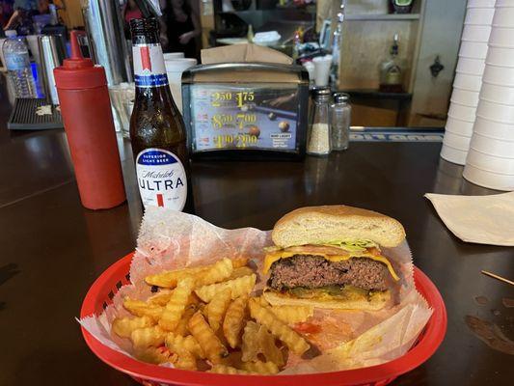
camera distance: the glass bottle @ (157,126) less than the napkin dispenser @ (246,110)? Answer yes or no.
Yes
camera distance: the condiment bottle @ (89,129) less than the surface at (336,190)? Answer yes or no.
Yes
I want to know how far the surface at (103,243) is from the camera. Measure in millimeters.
It's about 589 mm away.
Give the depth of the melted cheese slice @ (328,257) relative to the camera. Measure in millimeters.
The depth is 529 mm.
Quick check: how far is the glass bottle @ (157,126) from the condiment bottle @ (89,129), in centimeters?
roughly 8.3 cm
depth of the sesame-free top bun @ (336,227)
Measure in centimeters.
52.1 cm or so.
